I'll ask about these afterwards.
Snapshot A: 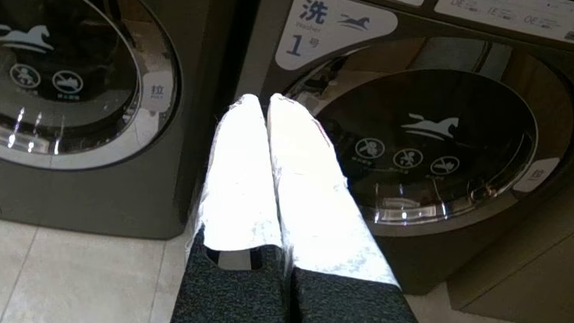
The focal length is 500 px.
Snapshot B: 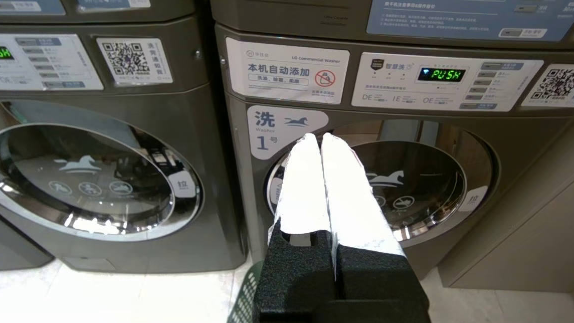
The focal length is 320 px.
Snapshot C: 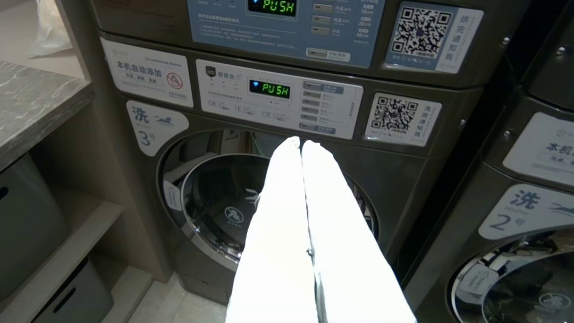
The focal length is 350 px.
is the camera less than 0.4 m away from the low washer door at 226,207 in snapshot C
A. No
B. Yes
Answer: A. No
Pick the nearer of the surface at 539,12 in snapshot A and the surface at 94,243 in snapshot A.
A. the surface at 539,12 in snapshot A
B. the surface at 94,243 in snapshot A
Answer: A. the surface at 539,12 in snapshot A
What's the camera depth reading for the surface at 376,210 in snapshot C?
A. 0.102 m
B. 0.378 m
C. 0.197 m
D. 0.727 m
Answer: D. 0.727 m
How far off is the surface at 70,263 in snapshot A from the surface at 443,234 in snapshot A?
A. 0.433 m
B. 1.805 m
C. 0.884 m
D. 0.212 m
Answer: C. 0.884 m
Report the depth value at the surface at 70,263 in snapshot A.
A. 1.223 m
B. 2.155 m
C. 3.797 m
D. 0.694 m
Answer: A. 1.223 m
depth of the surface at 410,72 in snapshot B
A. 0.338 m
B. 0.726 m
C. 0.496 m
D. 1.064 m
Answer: C. 0.496 m
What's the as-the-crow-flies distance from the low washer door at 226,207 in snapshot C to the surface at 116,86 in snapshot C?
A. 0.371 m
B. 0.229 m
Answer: A. 0.371 m
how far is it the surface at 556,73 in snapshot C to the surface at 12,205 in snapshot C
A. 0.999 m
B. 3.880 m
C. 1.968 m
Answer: A. 0.999 m
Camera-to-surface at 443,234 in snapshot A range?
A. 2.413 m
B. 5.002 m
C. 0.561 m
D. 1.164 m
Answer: D. 1.164 m
